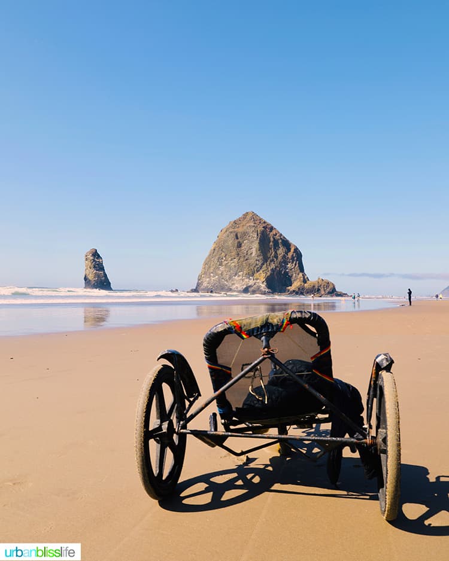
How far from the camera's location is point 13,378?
722 centimetres

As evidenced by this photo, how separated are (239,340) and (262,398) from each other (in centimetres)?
48

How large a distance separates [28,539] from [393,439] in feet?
7.93

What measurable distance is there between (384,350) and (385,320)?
956 centimetres

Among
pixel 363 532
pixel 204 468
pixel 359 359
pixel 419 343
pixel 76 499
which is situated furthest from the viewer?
pixel 419 343

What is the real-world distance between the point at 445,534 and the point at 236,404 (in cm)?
169

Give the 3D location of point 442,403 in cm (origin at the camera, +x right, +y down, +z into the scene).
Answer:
(297, 167, 577)

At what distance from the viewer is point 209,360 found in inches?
134

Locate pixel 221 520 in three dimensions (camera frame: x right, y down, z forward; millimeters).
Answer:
(-19, 1675, 2955)

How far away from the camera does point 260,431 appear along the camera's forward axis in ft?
11.9

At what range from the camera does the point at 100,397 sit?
241 inches

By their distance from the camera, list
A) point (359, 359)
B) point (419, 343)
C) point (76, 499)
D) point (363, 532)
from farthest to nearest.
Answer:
point (419, 343) → point (359, 359) → point (76, 499) → point (363, 532)

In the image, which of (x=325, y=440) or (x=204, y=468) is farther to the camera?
(x=204, y=468)

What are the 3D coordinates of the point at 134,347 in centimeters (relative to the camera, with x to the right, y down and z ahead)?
(-234, 174, 1104)

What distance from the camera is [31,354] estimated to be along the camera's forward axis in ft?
31.3

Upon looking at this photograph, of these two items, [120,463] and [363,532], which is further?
[120,463]

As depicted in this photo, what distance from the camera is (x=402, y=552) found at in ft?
8.39

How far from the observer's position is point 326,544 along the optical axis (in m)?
2.64

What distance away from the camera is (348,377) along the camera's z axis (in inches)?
295

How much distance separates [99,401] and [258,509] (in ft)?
11.3

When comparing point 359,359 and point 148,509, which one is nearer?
point 148,509

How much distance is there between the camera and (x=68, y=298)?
48.4 m

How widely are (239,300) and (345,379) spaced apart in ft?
169
